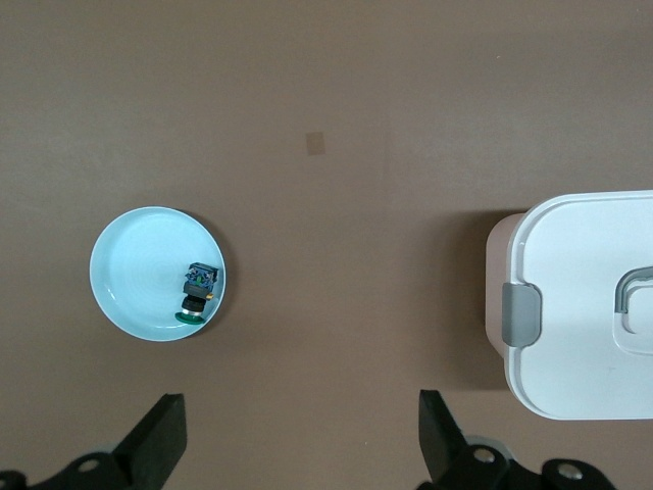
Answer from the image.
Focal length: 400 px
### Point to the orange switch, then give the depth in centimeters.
Not in view.

### How far from the camera would you say the spot at (137, 293) is (centimeters)? Round it.
55 centimetres.

### Work out how far the spot at (479, 298) is from the camera's viewpoint. Measure in centimeters. Round it.
55 centimetres.

